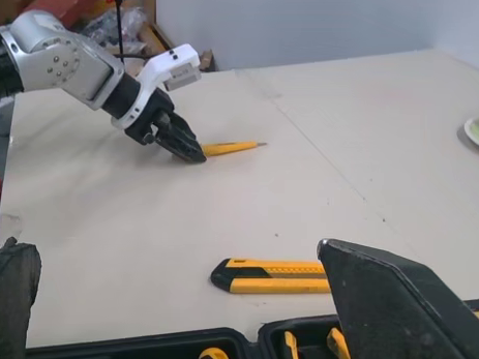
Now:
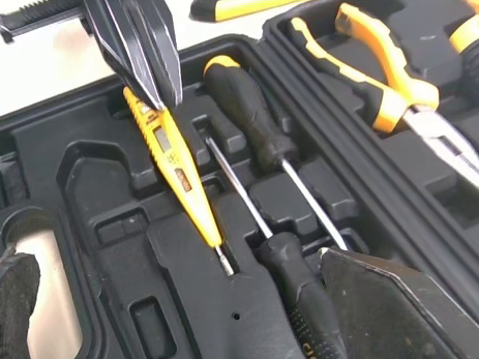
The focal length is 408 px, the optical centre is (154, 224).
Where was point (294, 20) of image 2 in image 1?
[287, 333]
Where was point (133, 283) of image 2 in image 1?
out of view
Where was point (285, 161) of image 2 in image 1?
out of view
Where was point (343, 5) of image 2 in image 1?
[334, 330]
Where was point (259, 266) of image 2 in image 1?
out of view
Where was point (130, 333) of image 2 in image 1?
out of view
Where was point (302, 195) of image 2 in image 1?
out of view
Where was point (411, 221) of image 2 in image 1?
out of view
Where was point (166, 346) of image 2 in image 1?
out of view
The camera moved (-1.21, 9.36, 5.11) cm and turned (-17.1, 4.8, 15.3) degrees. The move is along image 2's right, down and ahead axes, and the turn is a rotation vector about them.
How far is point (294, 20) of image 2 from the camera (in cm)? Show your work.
Match in image 1: (287, 333)
Lens distortion: small
Without the rotation = (287, 333) rotated by (17.1, -4.8, -15.3) degrees = (255, 177)
Disparity in y = 177 - 20 = 157 px
Pixels from centre = 177 - 224 = -47 px
Depth = (focal length * move down - pixels from centre * move ahead) / disparity = (408 * 9.36 - (-47) * 5.11) / 157 = (3818.88 - (-240.17)) / 157 = 4059.05 / 157 = 25.9 cm
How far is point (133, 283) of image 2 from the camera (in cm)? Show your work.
Match in image 1: out of view, so can't triangulate
Depth by eye ≈ 19.8 cm
